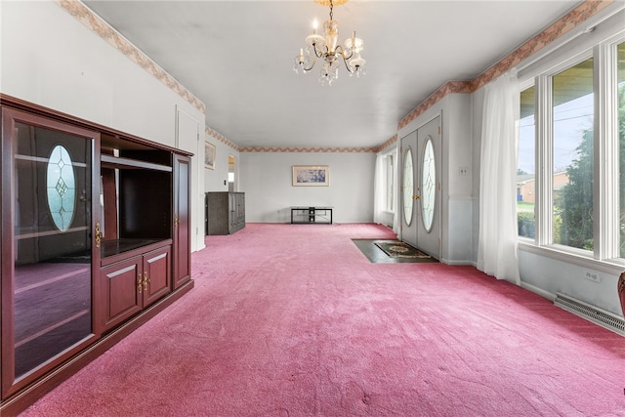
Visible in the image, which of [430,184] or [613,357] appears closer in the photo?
[613,357]

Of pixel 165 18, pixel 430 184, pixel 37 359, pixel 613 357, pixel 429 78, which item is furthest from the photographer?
pixel 430 184

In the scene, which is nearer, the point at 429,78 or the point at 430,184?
the point at 429,78

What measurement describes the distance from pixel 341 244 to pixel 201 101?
4.03m

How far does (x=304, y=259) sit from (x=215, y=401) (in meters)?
3.25

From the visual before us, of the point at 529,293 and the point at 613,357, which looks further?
the point at 529,293

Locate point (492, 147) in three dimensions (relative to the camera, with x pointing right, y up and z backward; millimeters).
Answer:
(2337, 785, -3600)

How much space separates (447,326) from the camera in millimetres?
2260

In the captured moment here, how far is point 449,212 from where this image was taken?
434 centimetres

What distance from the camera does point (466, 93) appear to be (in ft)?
14.0

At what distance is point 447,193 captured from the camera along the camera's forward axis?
4383 mm

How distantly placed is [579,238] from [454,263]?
174 centimetres

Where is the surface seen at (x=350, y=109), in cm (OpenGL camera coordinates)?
(79, 207, -583)

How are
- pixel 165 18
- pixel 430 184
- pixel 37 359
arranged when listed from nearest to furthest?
1. pixel 37 359
2. pixel 165 18
3. pixel 430 184

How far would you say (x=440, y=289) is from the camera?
125 inches

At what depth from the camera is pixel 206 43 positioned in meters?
3.18

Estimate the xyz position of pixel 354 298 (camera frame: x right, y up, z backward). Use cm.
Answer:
(43, -93, -288)

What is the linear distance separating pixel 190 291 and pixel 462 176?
413 centimetres

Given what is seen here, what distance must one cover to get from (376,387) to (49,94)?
3.28m

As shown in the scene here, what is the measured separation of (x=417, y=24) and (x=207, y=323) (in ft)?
11.4

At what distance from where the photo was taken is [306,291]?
3.07 m

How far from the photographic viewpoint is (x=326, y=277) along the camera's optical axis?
3.60 m

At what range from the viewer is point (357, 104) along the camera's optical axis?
5.43 metres
